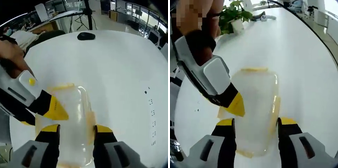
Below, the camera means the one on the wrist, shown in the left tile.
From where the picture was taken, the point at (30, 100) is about 6.0 cm away.
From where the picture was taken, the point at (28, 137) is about 15.2 cm away.
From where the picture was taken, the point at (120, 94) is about 21.1 cm away.
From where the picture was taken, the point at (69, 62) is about 28.4 cm away.
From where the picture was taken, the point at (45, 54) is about 33.8 cm away.
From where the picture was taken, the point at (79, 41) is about 35.8 cm away.
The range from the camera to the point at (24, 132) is 15.8 cm.
